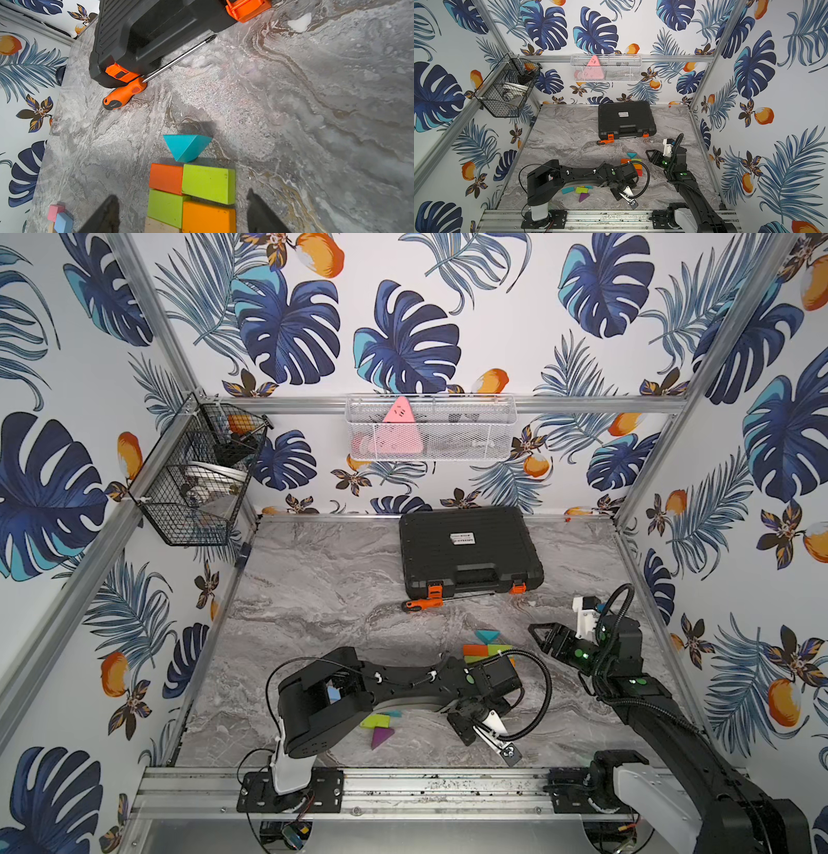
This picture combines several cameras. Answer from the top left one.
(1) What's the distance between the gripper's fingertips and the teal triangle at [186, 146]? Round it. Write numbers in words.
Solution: thirteen centimetres
